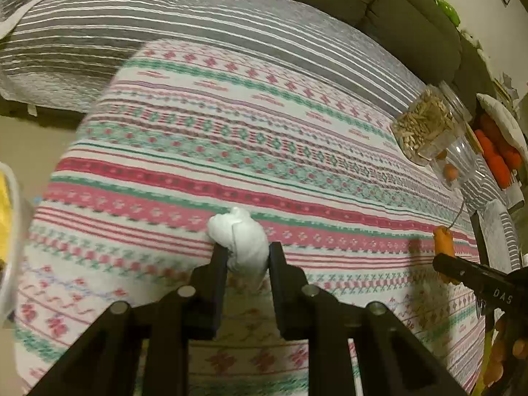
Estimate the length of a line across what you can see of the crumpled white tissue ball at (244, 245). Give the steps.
True size ≈ 4.2 cm
Edge pixels: (224, 213), (264, 277)
Apparent size = √((264 − 224)² + (277 − 213)²) = 75 px
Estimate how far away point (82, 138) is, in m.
0.16
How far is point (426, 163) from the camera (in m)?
0.32
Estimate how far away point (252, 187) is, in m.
0.19
